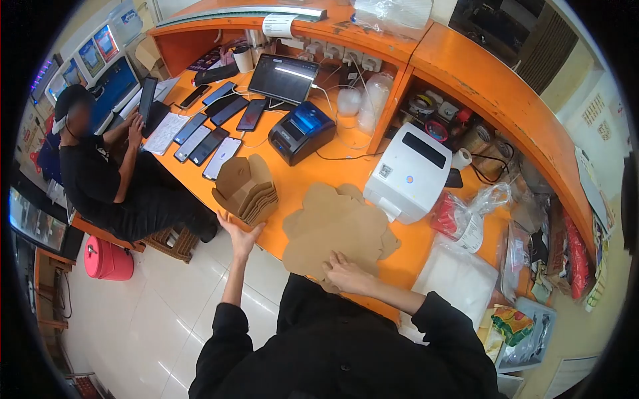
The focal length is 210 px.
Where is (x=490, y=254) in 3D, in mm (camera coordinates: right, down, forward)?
(619, 197, 562)

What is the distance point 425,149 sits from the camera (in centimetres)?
47.5

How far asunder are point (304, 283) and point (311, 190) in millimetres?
261

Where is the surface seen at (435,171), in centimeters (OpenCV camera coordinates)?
(27.5, -7.6, 45.6)

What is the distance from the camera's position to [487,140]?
0.600m

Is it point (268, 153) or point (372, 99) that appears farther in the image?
point (268, 153)

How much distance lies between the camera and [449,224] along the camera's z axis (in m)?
0.515

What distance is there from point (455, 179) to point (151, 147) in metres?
1.240

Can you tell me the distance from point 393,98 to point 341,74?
0.387 m

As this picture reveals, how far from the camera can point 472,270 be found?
46.9cm

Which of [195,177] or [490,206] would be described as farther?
[195,177]

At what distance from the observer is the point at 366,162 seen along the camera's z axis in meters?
0.656

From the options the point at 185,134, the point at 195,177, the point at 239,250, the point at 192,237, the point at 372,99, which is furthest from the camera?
the point at 192,237

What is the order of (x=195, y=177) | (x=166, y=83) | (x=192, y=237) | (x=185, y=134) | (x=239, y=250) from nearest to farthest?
(x=239, y=250) → (x=195, y=177) → (x=185, y=134) → (x=166, y=83) → (x=192, y=237)

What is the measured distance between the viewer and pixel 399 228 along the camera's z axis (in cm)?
56.9

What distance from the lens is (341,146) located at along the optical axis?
65.6 centimetres

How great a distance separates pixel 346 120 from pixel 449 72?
45.9cm

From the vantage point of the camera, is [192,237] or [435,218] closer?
[435,218]

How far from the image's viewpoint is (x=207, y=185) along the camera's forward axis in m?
0.575

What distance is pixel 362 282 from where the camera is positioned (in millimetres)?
375

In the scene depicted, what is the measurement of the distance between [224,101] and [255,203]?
2.056 ft

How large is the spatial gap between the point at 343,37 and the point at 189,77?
1.023m

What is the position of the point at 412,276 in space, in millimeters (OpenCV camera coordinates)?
(239, 204, 502)
